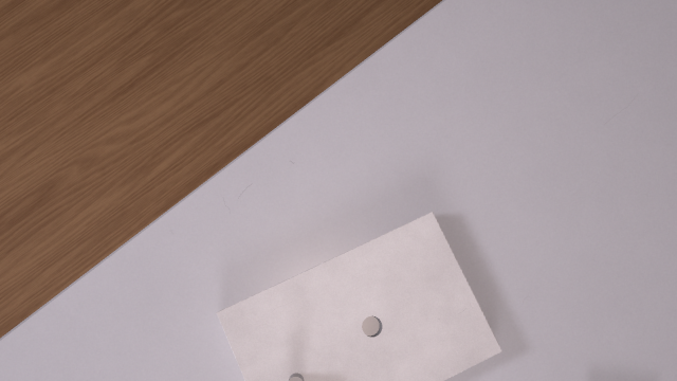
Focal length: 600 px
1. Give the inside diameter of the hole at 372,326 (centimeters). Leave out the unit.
1.4
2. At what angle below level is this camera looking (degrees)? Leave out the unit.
79
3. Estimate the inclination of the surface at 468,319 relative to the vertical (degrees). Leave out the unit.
90
